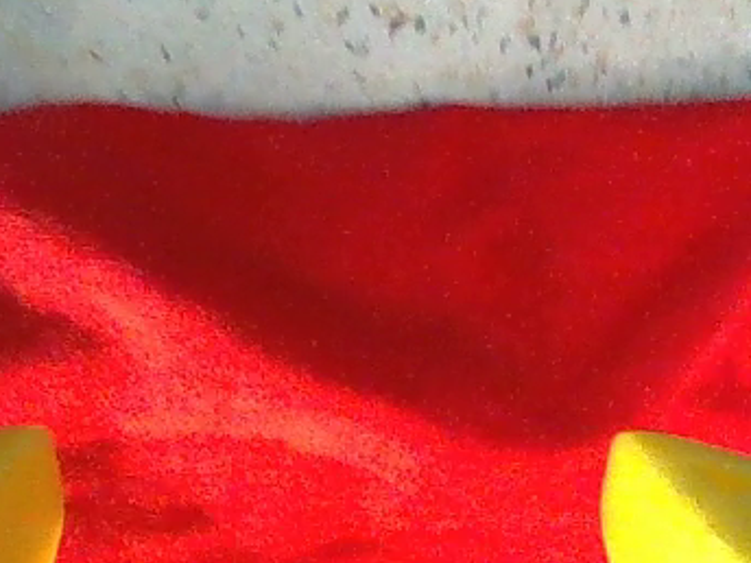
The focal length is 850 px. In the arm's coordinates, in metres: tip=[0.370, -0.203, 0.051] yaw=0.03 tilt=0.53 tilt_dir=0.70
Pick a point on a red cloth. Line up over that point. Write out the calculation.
Red cloth: pixel (341, 361)
Spot straight below the gripper: (266, 401)
Gap right in the image ≈ 0.009 m
Gap up in the image ≈ 0.005 m
Image right, in the arm's axes = (cos(yaw), sin(yaw)) = (cos(0.03), sin(0.03)) = (1.000, 0.030)
Image up, in the arm's axes = (-sin(yaw), cos(yaw)) = (-0.030, 1.000)
Move = gap right × image right + gap up × image up = 0.009 × (1.000, 0.030) + 0.005 × (-0.030, 1.000) = (0.009, 0.005) m
New position = tip + move = (0.370, -0.203) + (0.009, 0.005) = (0.379, -0.198) m
Length of the move = √(0.009² + 0.005²) = 0.010 m
Already lined up (within 0.02 m)? 0.010 < 0.02, so yes
